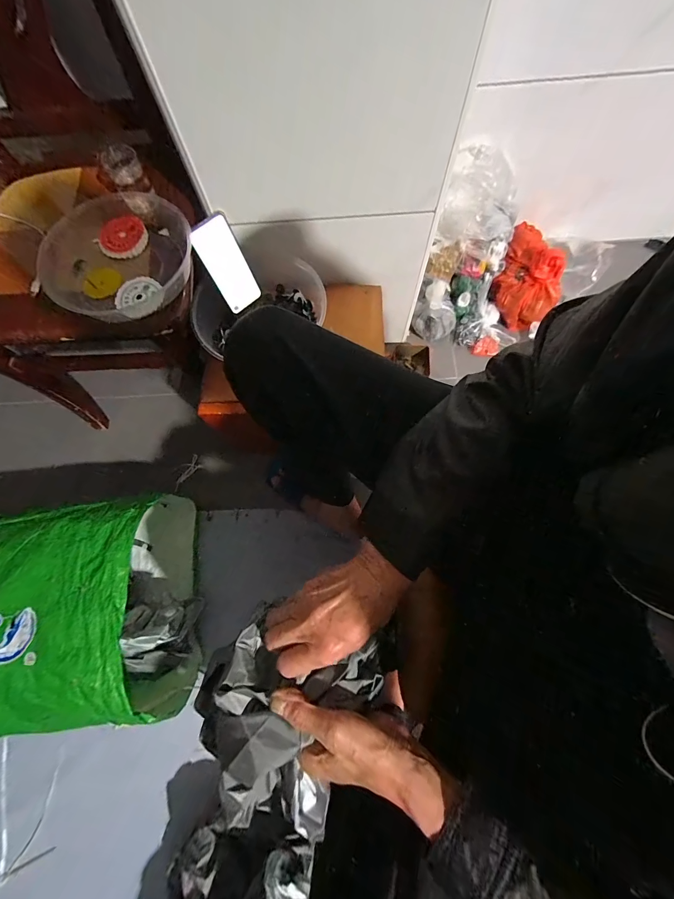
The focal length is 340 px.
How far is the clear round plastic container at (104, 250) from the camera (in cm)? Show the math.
Edge pixels: (35, 262), (192, 262)
Physical size across the view ≈ 25.3 cm
Apparent size = 192 - 35 = 157 px
Distance = focal length × physical size / apparent size = 340 × 25.3 / 157 = 54.8 cm
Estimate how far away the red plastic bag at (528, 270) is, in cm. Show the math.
Edge pixels: (542, 234), (505, 326)
Physical size across the view ≈ 28.0 cm
Apparent size = √((542 - 505)² + (326 - 234)²) = 99 px
Distance = focal length × physical size / apparent size = 340 × 28.0 / 99 = 96.2 cm
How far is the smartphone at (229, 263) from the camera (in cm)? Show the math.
Edge pixels: (202, 221), (248, 307)
Physical size across the view ≈ 18.1 cm
Apparent size = √((248 - 202)² + (307 - 221)²) = 98 px
Distance = focal length × physical size / apparent size = 340 × 18.1 / 98 = 62.8 cm
